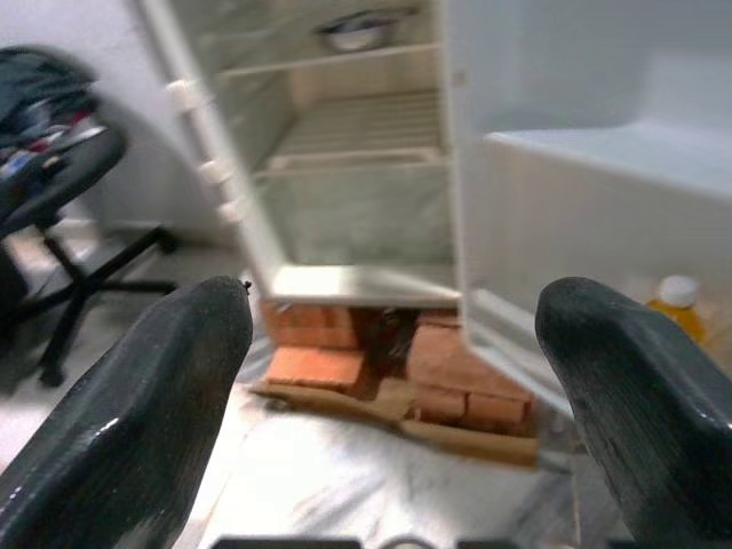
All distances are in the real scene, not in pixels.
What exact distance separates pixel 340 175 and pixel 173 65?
0.311 metres

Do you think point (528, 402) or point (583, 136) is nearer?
point (583, 136)

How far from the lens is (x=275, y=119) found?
0.925 metres

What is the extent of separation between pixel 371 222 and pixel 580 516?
0.635 m

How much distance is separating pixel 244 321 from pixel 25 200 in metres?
1.126

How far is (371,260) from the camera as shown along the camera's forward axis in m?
0.950

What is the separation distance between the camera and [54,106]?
108.4 cm

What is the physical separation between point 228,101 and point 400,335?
635 millimetres

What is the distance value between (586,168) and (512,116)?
0.107 meters

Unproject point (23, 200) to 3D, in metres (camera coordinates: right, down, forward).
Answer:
(-0.717, -0.156, 0.968)

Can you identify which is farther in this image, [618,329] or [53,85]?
[53,85]

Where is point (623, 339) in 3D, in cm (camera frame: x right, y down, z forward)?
(4.0, 1.0, 7.1)

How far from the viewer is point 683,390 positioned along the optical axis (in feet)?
0.198

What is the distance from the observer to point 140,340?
0.220ft

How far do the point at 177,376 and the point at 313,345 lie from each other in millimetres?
1002

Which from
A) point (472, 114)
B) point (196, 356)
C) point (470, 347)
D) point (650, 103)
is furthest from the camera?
point (470, 347)

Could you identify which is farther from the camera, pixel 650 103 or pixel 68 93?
pixel 68 93

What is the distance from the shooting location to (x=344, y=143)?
32.94 inches

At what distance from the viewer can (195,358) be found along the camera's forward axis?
72 mm

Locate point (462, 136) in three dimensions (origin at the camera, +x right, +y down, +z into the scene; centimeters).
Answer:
(10.2, -14.7, 49.1)

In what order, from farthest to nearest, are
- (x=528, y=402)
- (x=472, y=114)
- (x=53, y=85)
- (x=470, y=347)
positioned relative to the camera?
(x=53, y=85), (x=528, y=402), (x=470, y=347), (x=472, y=114)

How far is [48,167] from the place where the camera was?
3.368 feet

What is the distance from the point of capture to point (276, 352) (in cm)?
107.3
